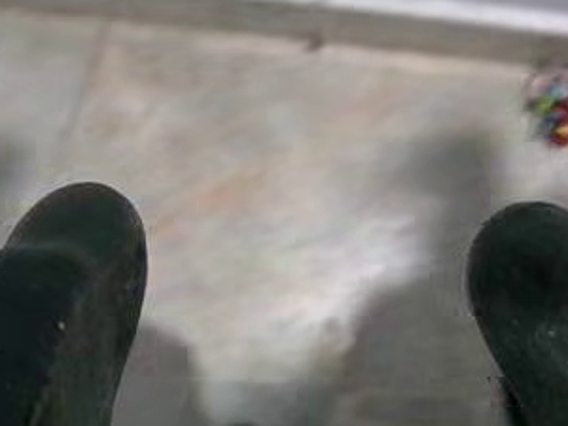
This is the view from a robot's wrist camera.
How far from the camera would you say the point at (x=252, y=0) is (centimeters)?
58.3 cm.
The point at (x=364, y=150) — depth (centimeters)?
I'd estimate 65.9 cm.
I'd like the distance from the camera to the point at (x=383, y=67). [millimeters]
The point at (x=383, y=67) sits about 664 mm away.
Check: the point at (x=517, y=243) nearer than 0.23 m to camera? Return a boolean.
True
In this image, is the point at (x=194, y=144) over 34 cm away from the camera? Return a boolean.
True
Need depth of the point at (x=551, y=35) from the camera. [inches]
The point at (x=551, y=35) sits about 23.8 in away.
